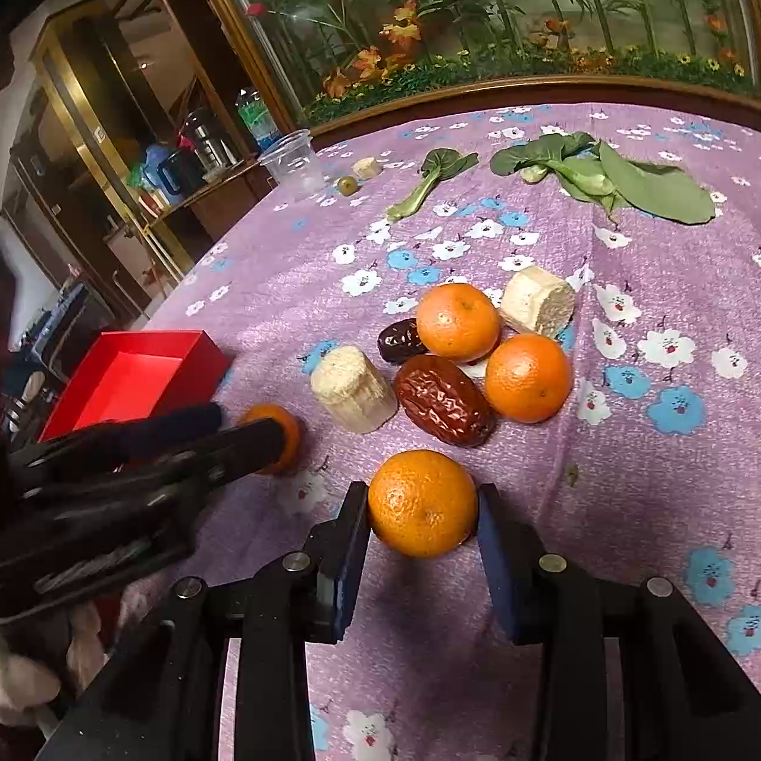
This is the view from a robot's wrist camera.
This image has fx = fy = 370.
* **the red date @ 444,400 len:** 4.5 centimeters.
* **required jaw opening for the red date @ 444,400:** 2.7 centimeters.
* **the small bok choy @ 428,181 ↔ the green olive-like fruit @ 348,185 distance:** 10.7 centimeters.
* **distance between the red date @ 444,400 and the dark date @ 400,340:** 4.9 centimeters.
